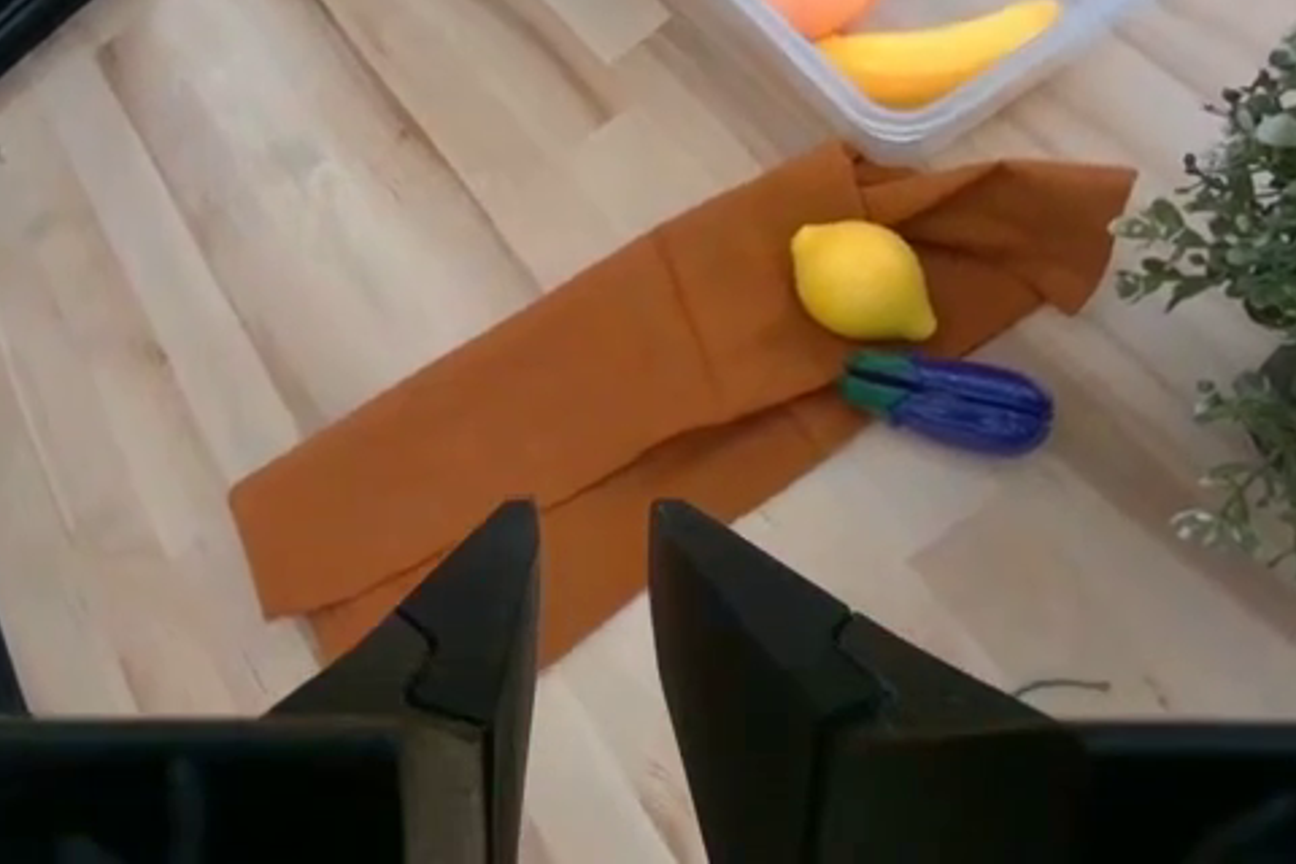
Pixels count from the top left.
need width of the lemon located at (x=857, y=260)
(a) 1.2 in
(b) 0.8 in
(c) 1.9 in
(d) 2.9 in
(c)
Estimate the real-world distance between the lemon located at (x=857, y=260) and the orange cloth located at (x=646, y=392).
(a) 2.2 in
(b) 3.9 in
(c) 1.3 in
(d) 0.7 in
(b)
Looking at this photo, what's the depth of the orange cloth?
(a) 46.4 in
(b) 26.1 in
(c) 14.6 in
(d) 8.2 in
(c)
